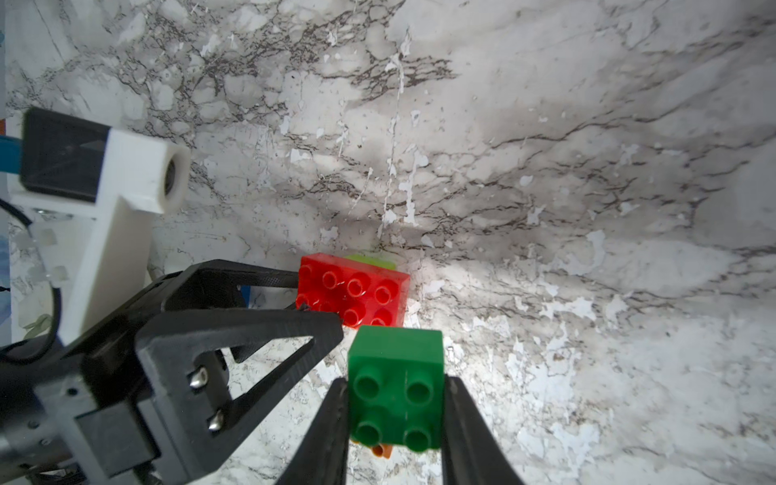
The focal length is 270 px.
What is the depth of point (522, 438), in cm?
16.3
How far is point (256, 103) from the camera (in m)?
0.21
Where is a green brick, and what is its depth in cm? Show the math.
Pixel: (394, 357)
Edges: (348, 386), (443, 391)
Apparent size = √((443 - 348)² + (391 - 386)²) = 95 px
Physical size ≈ 2.8 cm
Depth = focal length × physical size / apparent size = 270 × 2.8 / 95 = 8.0 cm
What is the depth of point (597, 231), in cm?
14.4
